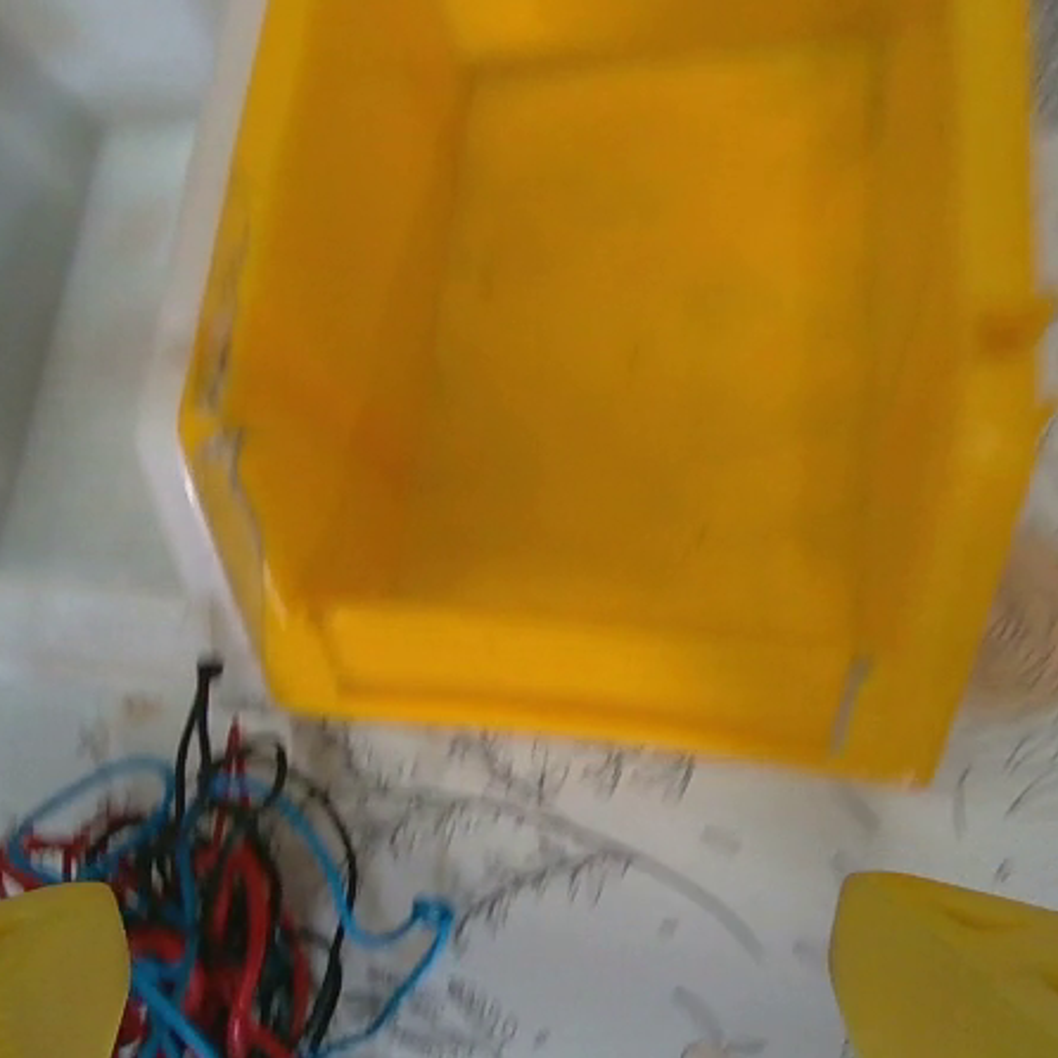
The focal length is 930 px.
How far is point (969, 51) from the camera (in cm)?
12.7
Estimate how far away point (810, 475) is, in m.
0.193
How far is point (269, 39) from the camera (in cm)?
16.4
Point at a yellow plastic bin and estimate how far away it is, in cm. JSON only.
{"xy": [610, 413], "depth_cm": 20.9}
